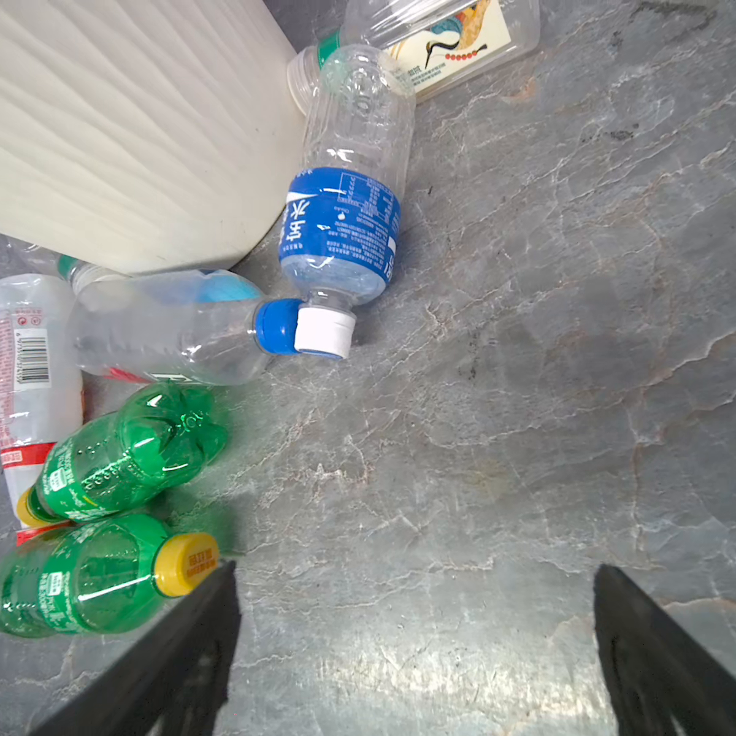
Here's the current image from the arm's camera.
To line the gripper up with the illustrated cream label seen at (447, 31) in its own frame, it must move 13.3cm up.
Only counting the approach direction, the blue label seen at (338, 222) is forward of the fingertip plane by 15.3cm.
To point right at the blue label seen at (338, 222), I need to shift 3.6cm to the left and 4.9cm up.
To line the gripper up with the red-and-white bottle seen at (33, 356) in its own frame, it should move 29.6cm to the left and 5.9cm down.
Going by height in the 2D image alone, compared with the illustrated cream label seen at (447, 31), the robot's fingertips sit lower.
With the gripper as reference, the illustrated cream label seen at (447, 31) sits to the right.
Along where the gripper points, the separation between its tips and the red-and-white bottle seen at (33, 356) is 22.9cm.
